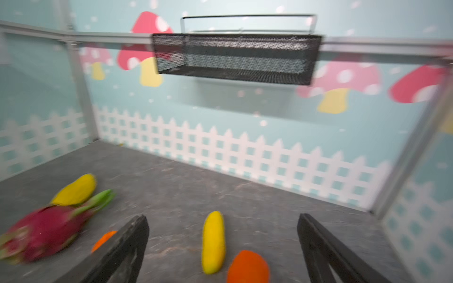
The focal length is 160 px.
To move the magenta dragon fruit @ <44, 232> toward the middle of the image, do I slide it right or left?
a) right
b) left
a)

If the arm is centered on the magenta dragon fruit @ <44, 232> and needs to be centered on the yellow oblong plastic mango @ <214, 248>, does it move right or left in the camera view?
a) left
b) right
b)

